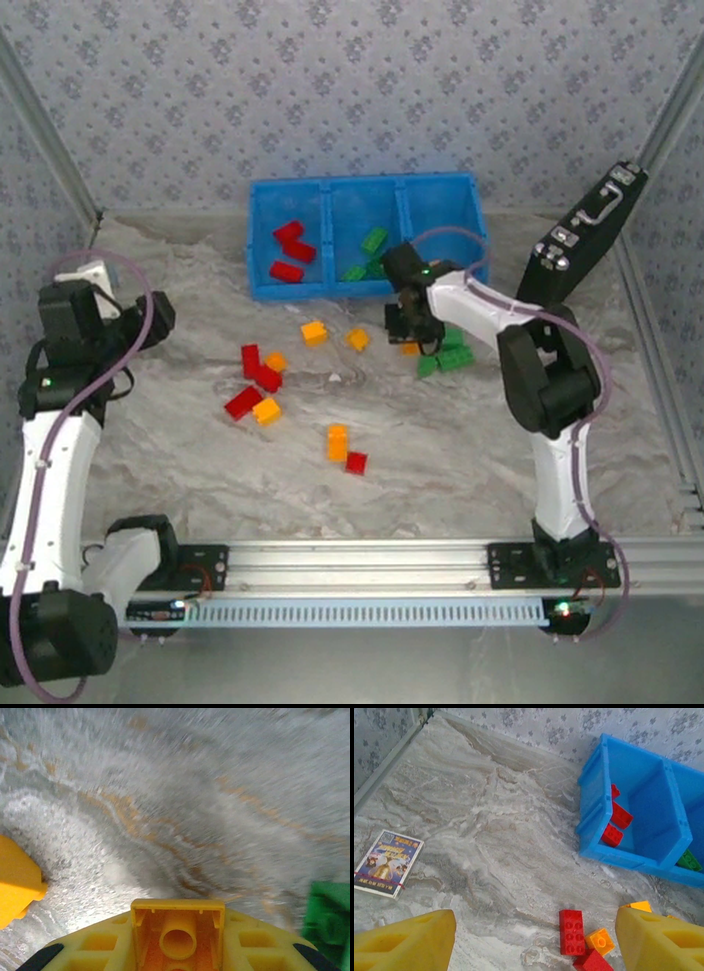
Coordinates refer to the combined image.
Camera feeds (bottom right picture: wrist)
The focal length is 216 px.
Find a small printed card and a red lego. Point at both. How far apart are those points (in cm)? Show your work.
Small printed card: at (387, 863), depth ≈ 29.1 cm
Red lego: at (571, 931), depth ≈ 32.1 cm
Gap in the image plane ≈ 27.8 cm
Depth gap = 32.1 - 29.1 = 3.0 cm
Total distance = sqrt(gap in the image plane^2 + depth gap^2) = sqrt(27.8^2 + 3.0^2) = 28.0 cm
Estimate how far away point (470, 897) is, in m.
0.320
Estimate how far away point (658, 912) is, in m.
0.404
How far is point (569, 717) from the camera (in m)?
0.469
